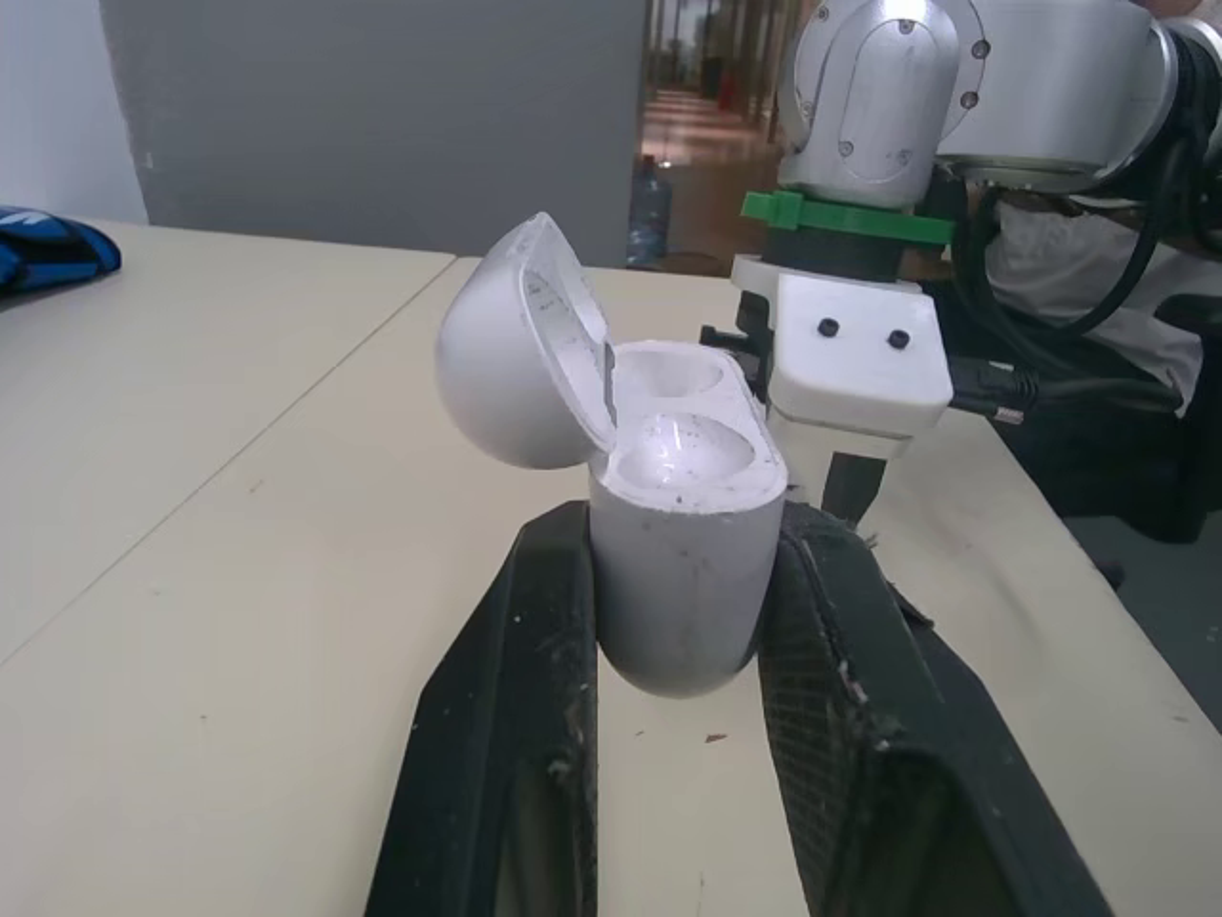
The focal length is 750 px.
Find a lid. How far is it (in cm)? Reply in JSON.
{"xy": [524, 348], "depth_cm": 7.0}
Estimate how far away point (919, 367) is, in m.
0.202
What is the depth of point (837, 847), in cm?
6.4
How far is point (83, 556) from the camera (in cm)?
27.9
